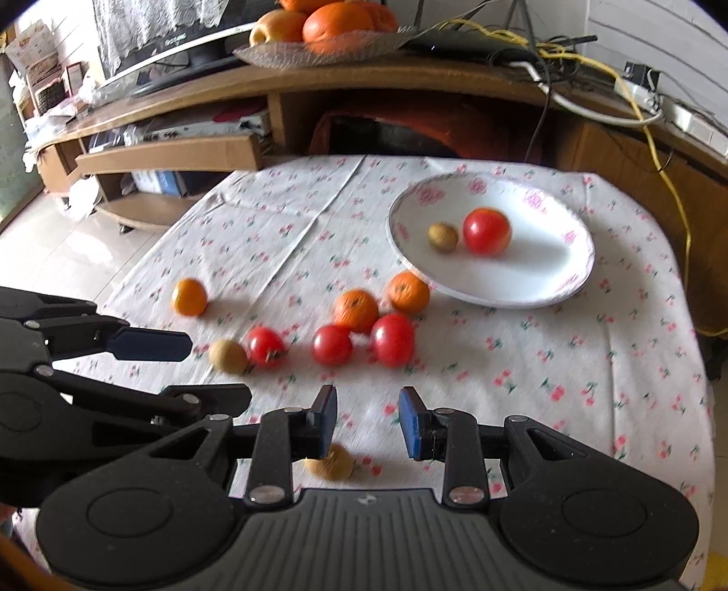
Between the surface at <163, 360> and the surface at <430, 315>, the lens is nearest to the surface at <163, 360>.
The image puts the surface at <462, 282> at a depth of 259 mm.
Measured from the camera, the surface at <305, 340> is 248 mm away.
